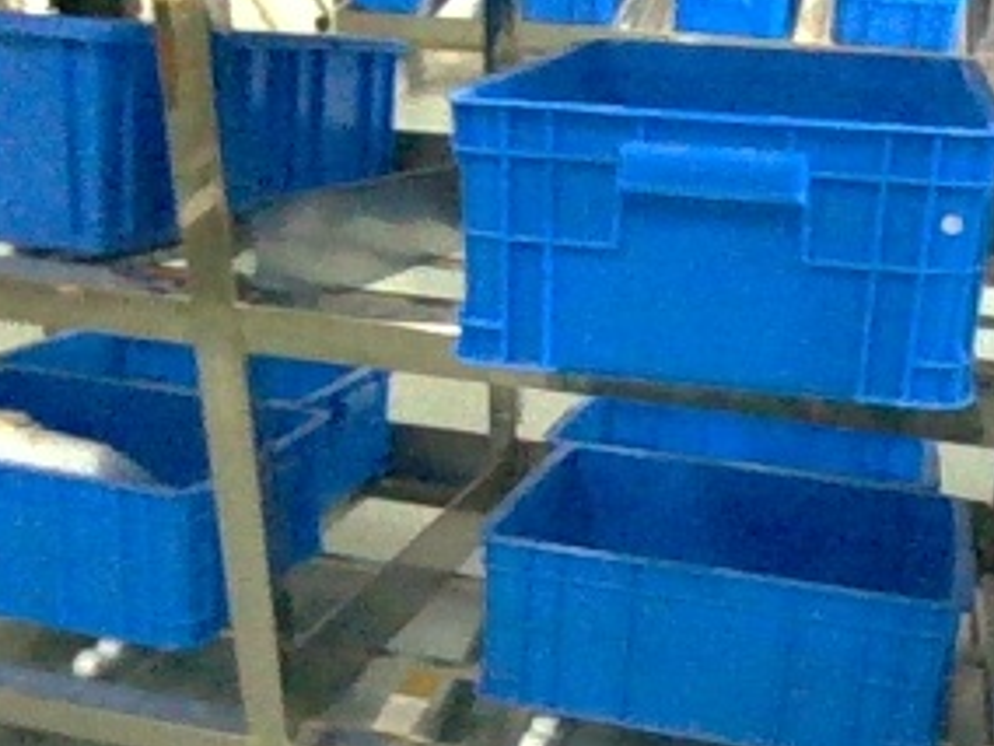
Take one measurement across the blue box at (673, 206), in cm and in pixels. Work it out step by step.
Real size: about 30.4 cm
Endpoints: (462, 185), (988, 238)
Size in pixels = sqrt((988 - 462)^2 + (238 - 185)^2) = 529 px
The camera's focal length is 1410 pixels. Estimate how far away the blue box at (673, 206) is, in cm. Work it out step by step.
Depth = focal length * real size / size in pixels = 1410 * 30.4 / 529 = 81.0 cm
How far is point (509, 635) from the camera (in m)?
1.27
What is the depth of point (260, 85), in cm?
127.8
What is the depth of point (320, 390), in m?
1.66
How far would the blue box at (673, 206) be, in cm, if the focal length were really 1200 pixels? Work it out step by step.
Depth = focal length * real size / size in pixels = 1200 * 30.4 / 529 = 69.0 cm
